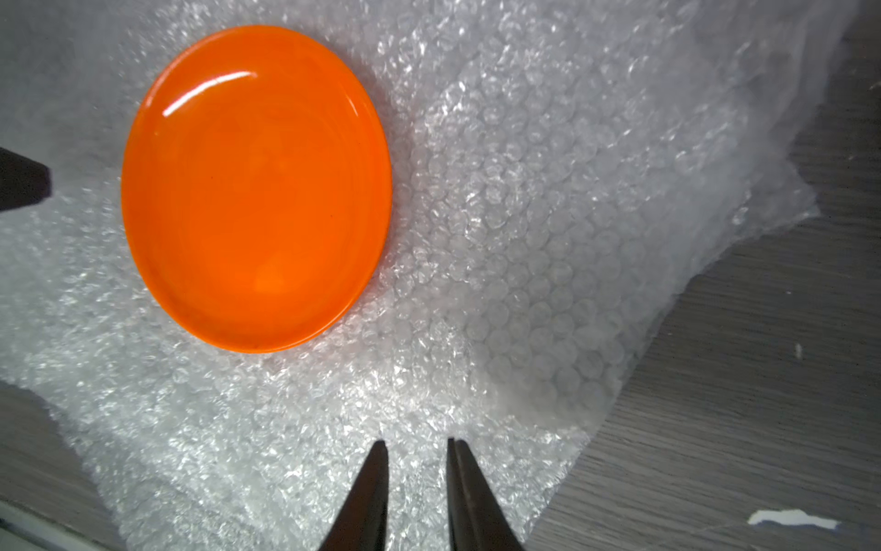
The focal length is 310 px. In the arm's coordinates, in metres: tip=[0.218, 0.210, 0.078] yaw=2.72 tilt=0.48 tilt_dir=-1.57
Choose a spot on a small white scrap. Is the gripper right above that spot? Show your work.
Small white scrap: at (793, 518)
Spot straight below the gripper: (456, 386)
Error right in the image ≈ 0.146 m
Error up in the image ≈ -0.047 m
Image right, in the arm's axes = (cos(yaw), sin(yaw)) = (cos(2.72), sin(2.72)) = (-0.912, 0.409)
Image up, in the arm's axes = (-sin(yaw), cos(yaw)) = (-0.409, -0.912)
Move = error right × image right + error up × image up = 0.146 × (-0.912, 0.409) + (-0.047) × (-0.409, -0.912) = (-0.114, 0.103) m
Target = tip + move = (0.218, 0.210) + (-0.114, 0.103) = (0.104, 0.313) m
Distance to move = √((-0.114)² + 0.103²) = 0.154 m
Lined up (within 0.02 m)? 0.154 ≥ 0.02, so no
